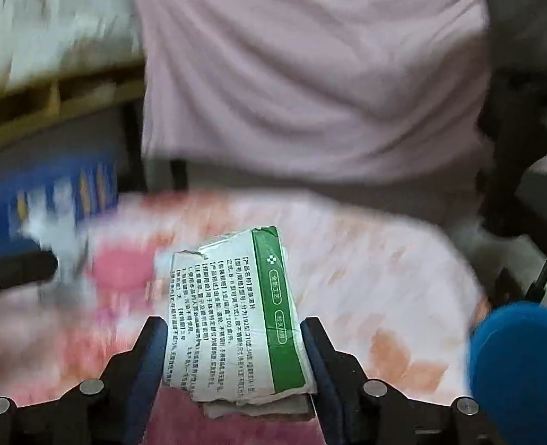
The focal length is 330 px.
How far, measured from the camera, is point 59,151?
45.03 inches

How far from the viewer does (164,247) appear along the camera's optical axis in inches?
12.49

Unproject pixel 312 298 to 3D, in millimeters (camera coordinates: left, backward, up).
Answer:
(-32, -258, -61)

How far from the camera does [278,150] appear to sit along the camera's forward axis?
110.7 centimetres

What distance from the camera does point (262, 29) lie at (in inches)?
36.92

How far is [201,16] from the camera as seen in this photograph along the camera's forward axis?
0.974 m

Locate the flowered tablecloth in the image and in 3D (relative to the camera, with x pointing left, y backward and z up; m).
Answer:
(365,269), at (-0.082, -0.279, -0.040)

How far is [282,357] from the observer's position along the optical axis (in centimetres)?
10.1

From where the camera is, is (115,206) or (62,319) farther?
(115,206)

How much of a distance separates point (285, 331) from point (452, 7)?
40.35 inches

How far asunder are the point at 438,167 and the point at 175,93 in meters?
0.964

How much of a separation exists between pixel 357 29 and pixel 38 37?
118.9 cm

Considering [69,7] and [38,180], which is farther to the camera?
[69,7]

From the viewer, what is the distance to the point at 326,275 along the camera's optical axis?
28.0 cm

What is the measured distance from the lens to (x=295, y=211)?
37.2 centimetres

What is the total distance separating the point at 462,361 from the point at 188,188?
4.715 ft

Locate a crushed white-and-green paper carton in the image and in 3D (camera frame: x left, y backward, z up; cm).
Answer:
(237,327), at (1.2, -10.9, -3.7)

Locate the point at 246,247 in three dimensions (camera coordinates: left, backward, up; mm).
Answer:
(10, -125, -10)

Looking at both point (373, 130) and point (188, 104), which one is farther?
point (188, 104)
